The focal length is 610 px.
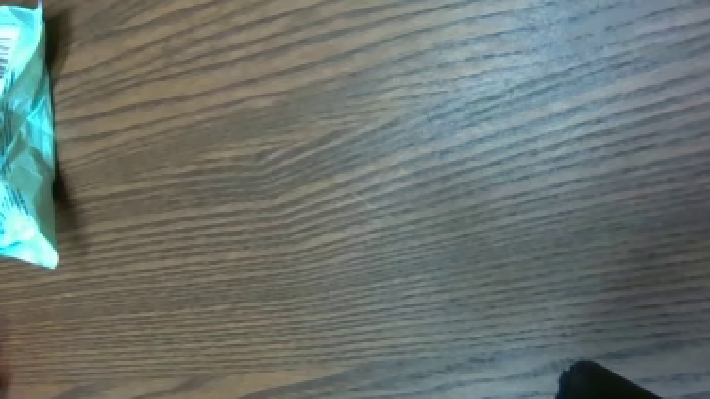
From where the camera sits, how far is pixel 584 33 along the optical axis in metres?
0.205

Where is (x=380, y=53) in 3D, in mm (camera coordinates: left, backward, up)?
(-9, -227, 54)

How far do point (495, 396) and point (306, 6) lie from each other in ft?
0.523

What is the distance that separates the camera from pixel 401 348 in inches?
9.49

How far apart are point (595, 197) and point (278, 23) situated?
13.0cm

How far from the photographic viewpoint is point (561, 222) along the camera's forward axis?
8.49 inches

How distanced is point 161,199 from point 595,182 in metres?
0.174

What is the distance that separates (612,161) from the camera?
208 mm

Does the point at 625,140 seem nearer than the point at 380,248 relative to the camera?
Yes

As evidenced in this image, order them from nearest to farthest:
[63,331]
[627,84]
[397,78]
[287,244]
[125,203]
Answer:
[627,84] → [397,78] → [287,244] → [125,203] → [63,331]

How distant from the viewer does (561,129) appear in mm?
211

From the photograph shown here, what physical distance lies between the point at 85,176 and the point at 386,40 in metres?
0.160

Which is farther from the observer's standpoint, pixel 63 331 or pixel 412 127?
pixel 63 331

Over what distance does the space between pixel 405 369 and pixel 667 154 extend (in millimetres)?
117

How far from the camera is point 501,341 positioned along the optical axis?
22.8cm

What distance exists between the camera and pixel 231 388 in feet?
0.885

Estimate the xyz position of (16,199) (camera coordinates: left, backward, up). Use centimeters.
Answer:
(15.6, -26.3, 0.0)

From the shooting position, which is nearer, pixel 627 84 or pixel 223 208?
pixel 627 84

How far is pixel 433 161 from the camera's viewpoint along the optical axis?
0.743 ft

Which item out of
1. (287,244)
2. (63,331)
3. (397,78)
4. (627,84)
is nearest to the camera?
(627,84)

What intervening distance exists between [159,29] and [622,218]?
0.194 metres

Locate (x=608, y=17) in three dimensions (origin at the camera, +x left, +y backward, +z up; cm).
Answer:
(-7.9, -20.2, 5.7)

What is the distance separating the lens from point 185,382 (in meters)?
0.278
